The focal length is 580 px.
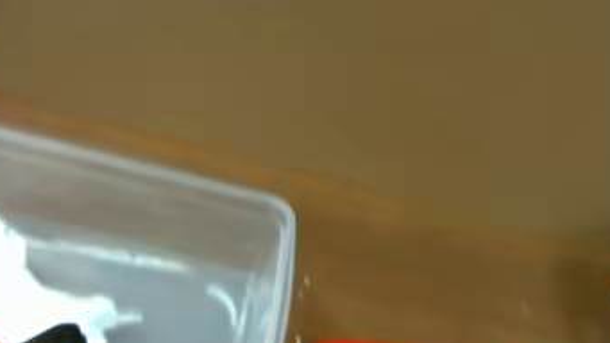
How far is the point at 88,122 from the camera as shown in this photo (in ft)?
1.93

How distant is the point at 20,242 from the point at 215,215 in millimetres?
148

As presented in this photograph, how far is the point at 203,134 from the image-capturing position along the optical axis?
0.59m

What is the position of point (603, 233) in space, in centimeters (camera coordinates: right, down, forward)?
(34.0, 7.1, 62.7)

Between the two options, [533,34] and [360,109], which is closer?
[533,34]

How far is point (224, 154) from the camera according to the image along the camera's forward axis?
600 mm

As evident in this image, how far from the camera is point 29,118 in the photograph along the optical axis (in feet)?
1.88

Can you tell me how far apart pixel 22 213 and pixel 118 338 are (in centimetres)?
12.6

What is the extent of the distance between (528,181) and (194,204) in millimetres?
346

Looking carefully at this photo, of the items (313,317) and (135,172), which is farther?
(313,317)

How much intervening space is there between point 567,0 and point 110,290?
42.9 centimetres

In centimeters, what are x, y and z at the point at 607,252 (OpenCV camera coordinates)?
(34.9, 9.5, 63.5)

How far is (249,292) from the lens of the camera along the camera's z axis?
0.48m

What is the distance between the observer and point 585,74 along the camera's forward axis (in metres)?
0.50

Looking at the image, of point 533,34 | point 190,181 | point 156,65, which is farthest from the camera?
point 156,65

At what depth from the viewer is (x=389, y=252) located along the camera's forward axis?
1.830 feet

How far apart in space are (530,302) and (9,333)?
438 mm

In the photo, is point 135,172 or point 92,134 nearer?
point 135,172

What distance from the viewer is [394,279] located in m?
0.54

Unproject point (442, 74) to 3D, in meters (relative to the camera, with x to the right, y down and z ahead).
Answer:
(0.126, -0.089, 0.514)

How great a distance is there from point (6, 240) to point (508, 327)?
1.387ft

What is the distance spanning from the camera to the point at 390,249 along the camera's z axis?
1.845ft

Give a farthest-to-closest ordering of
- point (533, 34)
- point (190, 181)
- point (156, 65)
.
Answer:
point (156, 65), point (533, 34), point (190, 181)
